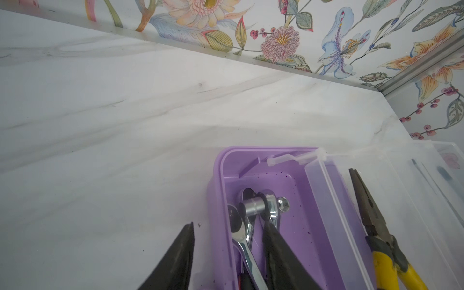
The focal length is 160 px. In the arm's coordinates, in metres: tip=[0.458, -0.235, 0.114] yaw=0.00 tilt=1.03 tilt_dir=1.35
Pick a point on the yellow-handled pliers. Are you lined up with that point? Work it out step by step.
Yellow-handled pliers: pixel (392, 266)
Going straight down, the gripper lands at: (196, 238)
Error right in the image ≈ 0.156 m
Error up in the image ≈ -0.022 m
Image right, in the arm's axes = (cos(yaw), sin(yaw)) = (cos(0.00), sin(0.00)) = (1.000, 0.000)
Image up, in the arm's axes = (-sin(yaw), cos(yaw)) = (0.000, 1.000)
Move = error right × image right + error up × image up = 0.156 × (1.000, 0.000) + (-0.022) × (0.000, 1.000) = (0.156, -0.022) m
Goal = tip + move = (0.458, -0.235) + (0.156, -0.022) = (0.614, -0.257) m
Distance to move = √(0.156² + (-0.022)²) = 0.158 m
Lined up (within 0.02 m)? 0.158 ≥ 0.02, so no
